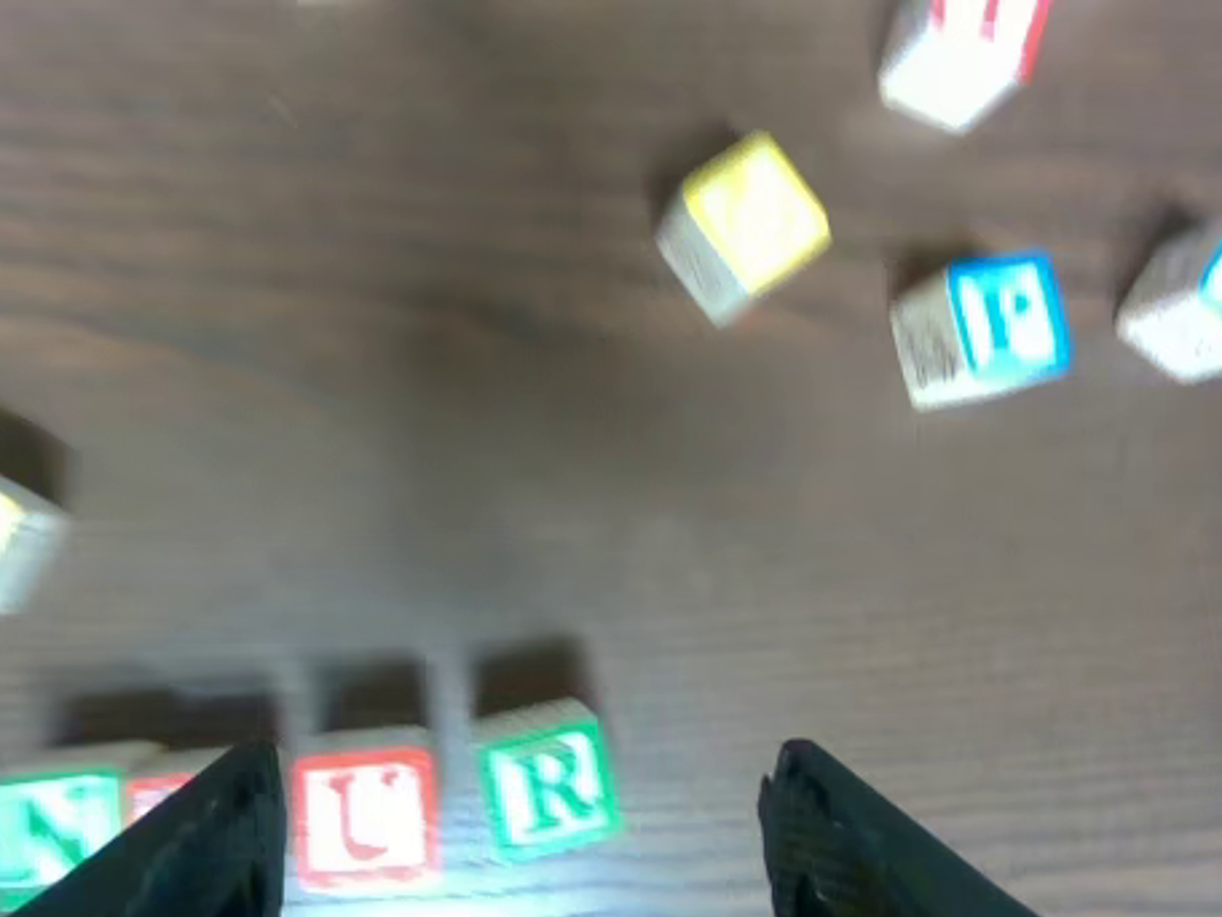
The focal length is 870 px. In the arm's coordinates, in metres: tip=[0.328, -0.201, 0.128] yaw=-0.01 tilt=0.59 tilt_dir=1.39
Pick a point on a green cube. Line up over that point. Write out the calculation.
Green cube: pixel (539, 746)
Spot straight below the gripper: (453, 675)
Offset right in the image ~ 0.019 m
Offset up in the image ~ -0.013 m
Image right, in the arm's axes = (cos(yaw), sin(yaw)) = (cos(-0.01), sin(-0.01)) = (1.000, -0.010)
Image up, in the arm's axes = (-sin(yaw), cos(yaw)) = (0.010, 1.000)
Move = offset right * image right + offset up * image up = 0.019 * (1.000, -0.010) + (-0.013) * (0.010, 1.000) = (0.019, -0.013) m
Goal = tip + move = (0.328, -0.201) + (0.019, -0.013) = (0.347, -0.214) m
Length of the move = sqrt(0.019**2 + (-0.013)**2) = 0.023 m
Lined up before the move (within 0.02 m)? 0.023 >= 0.02, so no
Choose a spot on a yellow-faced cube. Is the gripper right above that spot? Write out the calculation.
Yellow-faced cube: pixel (740, 231)
Spot straight below the gripper: (453, 675)
Offset right in the image ~ 0.069 m
Offset up in the image ~ 0.114 m
Image right, in the arm's axes = (cos(yaw), sin(yaw)) = (cos(-0.01), sin(-0.01)) = (1.000, -0.010)
Image up, in the arm's axes = (-sin(yaw), cos(yaw)) = (0.010, 1.000)
Move = offset right * image right + offset up * image up = 0.069 * (1.000, -0.010) + 0.114 * (0.010, 1.000) = (0.070, 0.113) m
Goal = tip + move = (0.328, -0.201) + (0.070, 0.113) = (0.398, -0.088) m
Length of the move = sqrt(0.070**2 + 0.113**2) = 0.133 m
Lined up (within 0.02 m)? 0.133 >= 0.02, so no
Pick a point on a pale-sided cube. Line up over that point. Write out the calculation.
Pale-sided cube: pixel (1217, 307)
Spot straight below the gripper: (453, 675)
Offset right in the image ~ 0.202 m
Offset up in the image ~ 0.100 m
Image right, in the arm's axes = (cos(yaw), sin(yaw)) = (cos(-0.01), sin(-0.01)) = (1.000, -0.010)
Image up, in the arm's axes = (-sin(yaw), cos(yaw)) = (0.010, 1.000)
Move = offset right * image right + offset up * image up = 0.202 * (1.000, -0.010) + 0.100 * (0.010, 1.000) = (0.203, 0.098) m
Goal = tip + move = (0.328, -0.201) + (0.203, 0.098) = (0.531, -0.103) m
Length of the move = sqrt(0.203**2 + 0.098**2) = 0.225 m
Lined up before the move (within 0.02 m)? 0.225 >= 0.02, so no
